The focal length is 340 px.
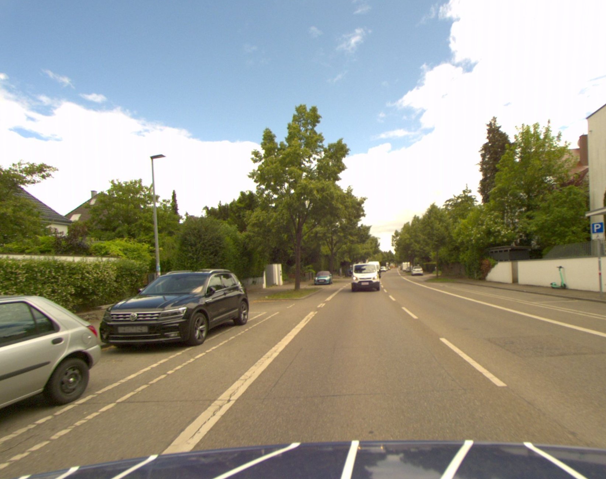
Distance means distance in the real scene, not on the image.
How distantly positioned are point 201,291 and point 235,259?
14.2m

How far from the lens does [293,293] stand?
878 inches

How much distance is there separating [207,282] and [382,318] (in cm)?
561

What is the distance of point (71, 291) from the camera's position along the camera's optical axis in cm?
1057

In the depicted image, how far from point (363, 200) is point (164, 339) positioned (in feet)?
54.3

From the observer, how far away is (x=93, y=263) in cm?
1189

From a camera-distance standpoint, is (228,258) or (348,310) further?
(228,258)

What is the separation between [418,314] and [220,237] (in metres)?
12.1

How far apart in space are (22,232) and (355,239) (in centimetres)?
3128

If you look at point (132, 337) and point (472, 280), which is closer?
point (132, 337)

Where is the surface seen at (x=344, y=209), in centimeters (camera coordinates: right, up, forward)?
(261, 172, 2000)

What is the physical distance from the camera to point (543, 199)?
24.7 meters

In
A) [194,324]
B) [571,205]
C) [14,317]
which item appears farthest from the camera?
[571,205]

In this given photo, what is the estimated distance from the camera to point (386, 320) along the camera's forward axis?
1044cm

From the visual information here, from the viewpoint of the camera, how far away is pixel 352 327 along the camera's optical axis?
30.5 feet

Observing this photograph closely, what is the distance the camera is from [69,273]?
1054 cm

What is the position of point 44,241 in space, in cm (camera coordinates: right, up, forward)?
(-1001, -20, 1525)

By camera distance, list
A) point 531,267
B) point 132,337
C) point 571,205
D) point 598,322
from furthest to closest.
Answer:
1. point 571,205
2. point 531,267
3. point 598,322
4. point 132,337

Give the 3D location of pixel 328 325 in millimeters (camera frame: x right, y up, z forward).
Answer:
(841, -2623, 9980)

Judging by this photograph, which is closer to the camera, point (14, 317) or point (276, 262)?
point (14, 317)

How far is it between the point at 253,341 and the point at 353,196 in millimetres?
17961

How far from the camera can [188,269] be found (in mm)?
17903

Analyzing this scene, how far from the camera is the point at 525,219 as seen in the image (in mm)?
21782
